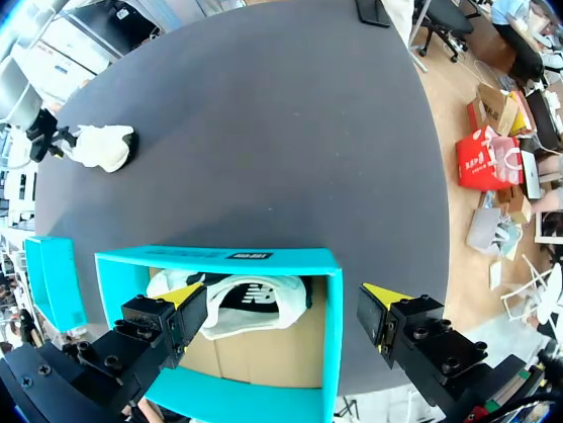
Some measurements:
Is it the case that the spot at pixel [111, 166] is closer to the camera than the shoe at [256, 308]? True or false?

false

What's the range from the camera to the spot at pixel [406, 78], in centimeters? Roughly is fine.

about 32 cm

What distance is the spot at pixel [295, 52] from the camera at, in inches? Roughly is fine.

about 14 in

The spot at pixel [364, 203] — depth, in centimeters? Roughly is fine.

about 33 cm

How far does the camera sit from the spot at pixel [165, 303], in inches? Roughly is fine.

about 3 in

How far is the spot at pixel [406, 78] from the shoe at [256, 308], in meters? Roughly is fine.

about 0.51 m

